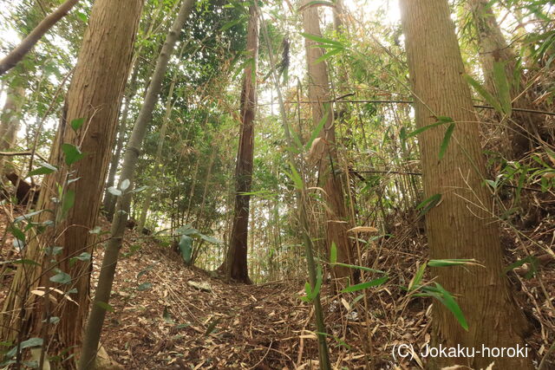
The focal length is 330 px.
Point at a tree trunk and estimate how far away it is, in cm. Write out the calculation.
Location: (245, 161)
Opposite edges: (238, 281), (253, 5)
Apparent size = sqrt((253 - 238)**2 + (281 - 5)**2) = 276 px
Real size ~ 403.3 cm
Depth = focal length * real size / apparent size = 330 * 403.3 / 276 = 482.2 cm
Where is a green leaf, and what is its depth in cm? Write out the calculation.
Location: (502, 87)
Opposite edges: (497, 61), (508, 114)
Apparent size = sqrt((508 - 497)**2 + (114 - 61)**2) = 54 px
Real size ~ 21.4 cm
Depth = focal length * real size / apparent size = 330 * 21.4 / 54 = 130.8 cm
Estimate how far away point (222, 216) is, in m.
5.390
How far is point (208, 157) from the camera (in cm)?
543.7
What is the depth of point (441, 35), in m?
1.716
